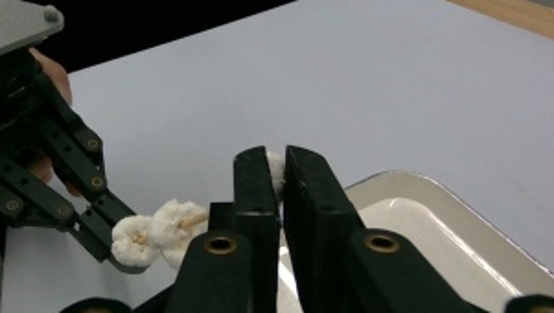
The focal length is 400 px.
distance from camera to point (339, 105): 35 cm
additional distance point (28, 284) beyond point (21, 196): 7 cm
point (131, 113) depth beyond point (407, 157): 9 cm
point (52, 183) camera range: 32 cm
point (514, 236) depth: 24 cm
